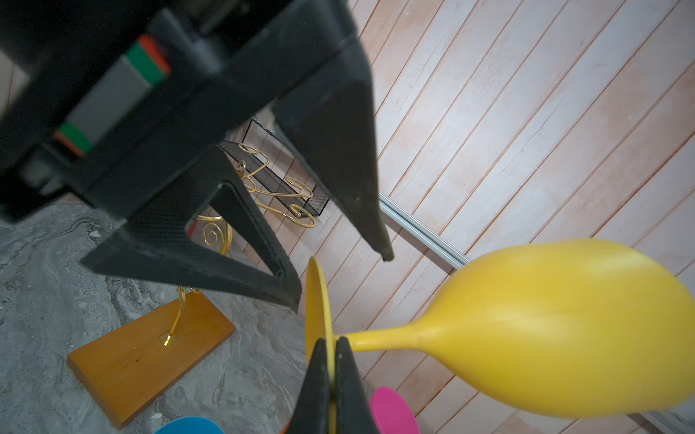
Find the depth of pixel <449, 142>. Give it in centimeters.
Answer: 55 cm
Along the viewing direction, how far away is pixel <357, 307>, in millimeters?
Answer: 644 mm
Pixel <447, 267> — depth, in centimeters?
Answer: 56 cm
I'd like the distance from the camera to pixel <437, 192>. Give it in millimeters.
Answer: 564 mm
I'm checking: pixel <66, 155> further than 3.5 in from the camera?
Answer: no
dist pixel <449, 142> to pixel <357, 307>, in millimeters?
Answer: 444 mm
